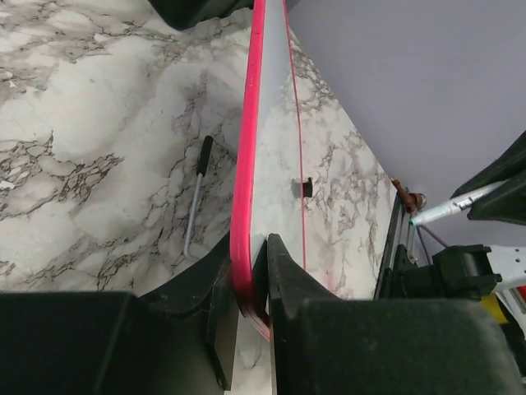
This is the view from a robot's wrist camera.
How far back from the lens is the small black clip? 18 inches.
